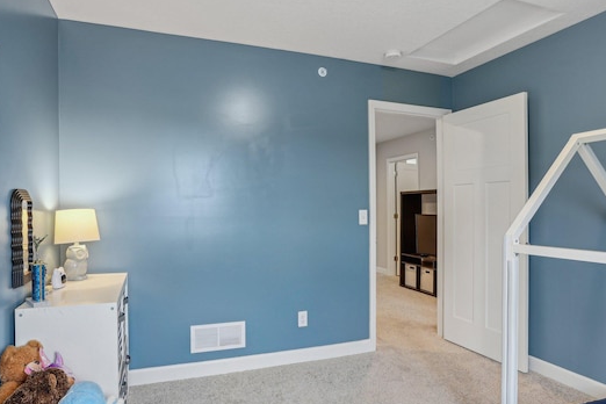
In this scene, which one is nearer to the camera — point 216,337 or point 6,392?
point 6,392

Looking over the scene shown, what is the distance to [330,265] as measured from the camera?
299 cm

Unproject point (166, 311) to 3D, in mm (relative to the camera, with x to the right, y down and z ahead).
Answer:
(-951, 764, 2488)

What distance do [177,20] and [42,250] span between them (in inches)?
63.9

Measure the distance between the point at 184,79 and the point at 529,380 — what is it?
3189mm

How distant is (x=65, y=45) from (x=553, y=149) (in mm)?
3354

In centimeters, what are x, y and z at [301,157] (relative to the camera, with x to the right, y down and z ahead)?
(-2, -35, 290)

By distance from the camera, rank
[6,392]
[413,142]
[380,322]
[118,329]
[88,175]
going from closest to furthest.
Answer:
1. [6,392]
2. [118,329]
3. [88,175]
4. [380,322]
5. [413,142]

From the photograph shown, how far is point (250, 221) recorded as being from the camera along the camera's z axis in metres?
2.74

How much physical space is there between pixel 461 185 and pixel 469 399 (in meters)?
1.70

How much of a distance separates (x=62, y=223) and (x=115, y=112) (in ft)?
2.69

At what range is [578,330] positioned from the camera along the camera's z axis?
253 cm

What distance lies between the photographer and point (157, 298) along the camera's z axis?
2.47m

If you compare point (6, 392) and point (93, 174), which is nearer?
point (6, 392)

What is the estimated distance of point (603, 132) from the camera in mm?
1851

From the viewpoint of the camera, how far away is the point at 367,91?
10.4ft

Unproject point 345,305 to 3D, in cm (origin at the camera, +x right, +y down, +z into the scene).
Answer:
(34, 85, 303)

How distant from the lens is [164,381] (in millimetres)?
2450

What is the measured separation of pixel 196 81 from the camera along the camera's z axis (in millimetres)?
2610

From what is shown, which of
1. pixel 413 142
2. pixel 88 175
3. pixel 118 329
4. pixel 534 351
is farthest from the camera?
pixel 413 142

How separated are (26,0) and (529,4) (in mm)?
2761

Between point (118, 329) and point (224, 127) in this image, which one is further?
point (224, 127)

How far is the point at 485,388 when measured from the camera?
247 centimetres
